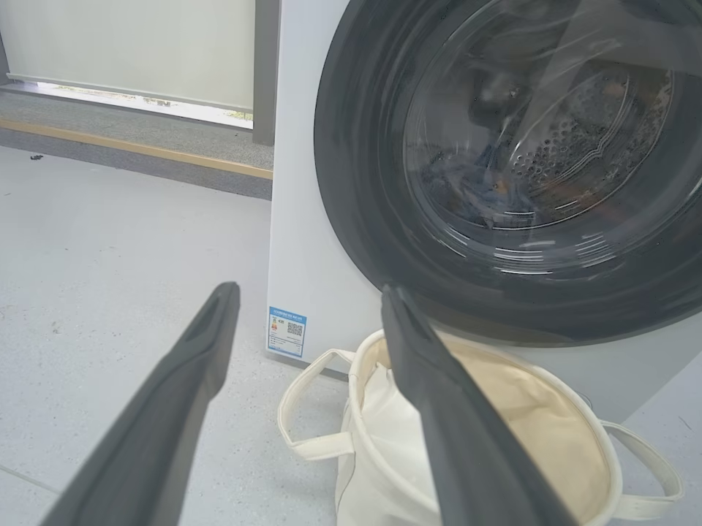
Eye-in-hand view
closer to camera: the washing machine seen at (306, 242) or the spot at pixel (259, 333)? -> The washing machine seen at (306, 242), it seems.
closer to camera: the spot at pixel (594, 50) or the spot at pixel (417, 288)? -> The spot at pixel (594, 50), it seems.
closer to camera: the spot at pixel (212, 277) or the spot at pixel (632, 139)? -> The spot at pixel (632, 139), it seems.
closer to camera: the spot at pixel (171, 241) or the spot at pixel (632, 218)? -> The spot at pixel (632, 218), it seems.
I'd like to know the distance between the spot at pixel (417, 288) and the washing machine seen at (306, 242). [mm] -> Straight line: 169 mm.
